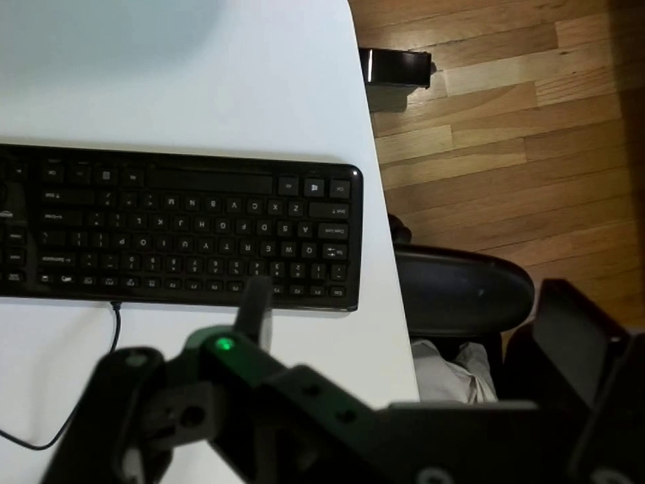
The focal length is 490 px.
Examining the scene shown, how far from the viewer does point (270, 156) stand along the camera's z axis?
46.6cm

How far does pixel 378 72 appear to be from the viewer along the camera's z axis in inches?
42.14

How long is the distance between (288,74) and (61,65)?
8.20 inches

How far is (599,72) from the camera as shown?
1218mm

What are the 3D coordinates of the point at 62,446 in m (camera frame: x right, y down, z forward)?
(-0.044, 0.035, 0.082)

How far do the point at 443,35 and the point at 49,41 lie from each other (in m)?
0.967

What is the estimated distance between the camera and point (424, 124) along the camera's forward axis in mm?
1206

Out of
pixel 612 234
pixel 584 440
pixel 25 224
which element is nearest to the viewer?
pixel 584 440

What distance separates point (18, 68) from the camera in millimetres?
444

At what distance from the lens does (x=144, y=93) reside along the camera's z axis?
0.454 meters

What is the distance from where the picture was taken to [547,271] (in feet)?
4.154

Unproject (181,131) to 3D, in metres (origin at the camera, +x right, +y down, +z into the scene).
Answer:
(-0.132, -0.104, 0.459)

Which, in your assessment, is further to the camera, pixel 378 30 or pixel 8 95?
pixel 378 30

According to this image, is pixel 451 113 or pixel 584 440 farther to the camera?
pixel 451 113

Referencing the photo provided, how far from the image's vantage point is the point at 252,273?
45.5cm

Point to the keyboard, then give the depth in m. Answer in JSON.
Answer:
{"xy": [177, 232], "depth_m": 0.454}

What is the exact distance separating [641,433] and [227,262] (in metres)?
0.401

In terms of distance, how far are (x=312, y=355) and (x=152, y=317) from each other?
0.523 feet
